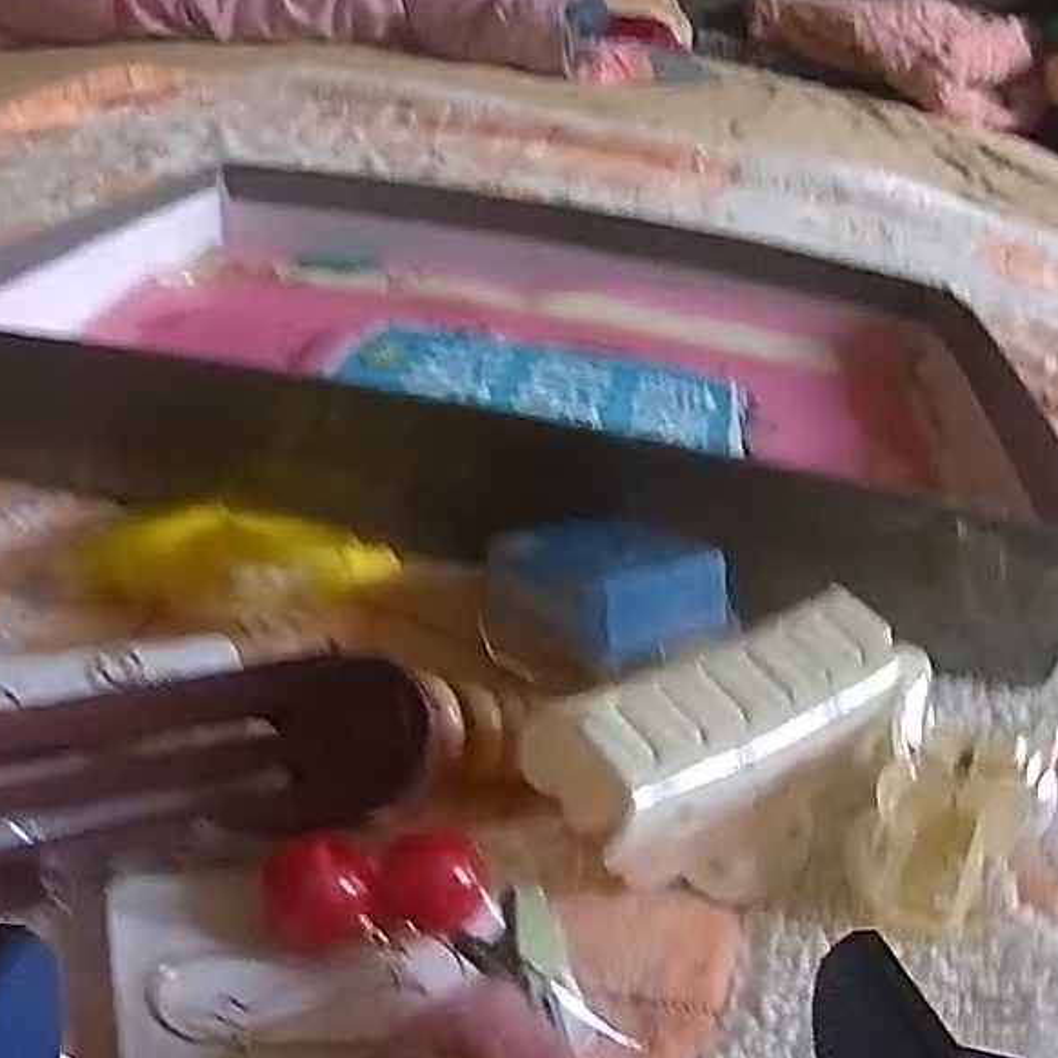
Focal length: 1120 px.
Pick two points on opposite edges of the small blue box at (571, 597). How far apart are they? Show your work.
Actual span ≈ 4.7 cm
Endpoints: (482, 597), (728, 597)
Span in pixels = 728 − 482 = 246 px
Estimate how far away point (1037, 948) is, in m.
0.174
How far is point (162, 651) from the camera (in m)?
0.204
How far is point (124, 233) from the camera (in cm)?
37.1
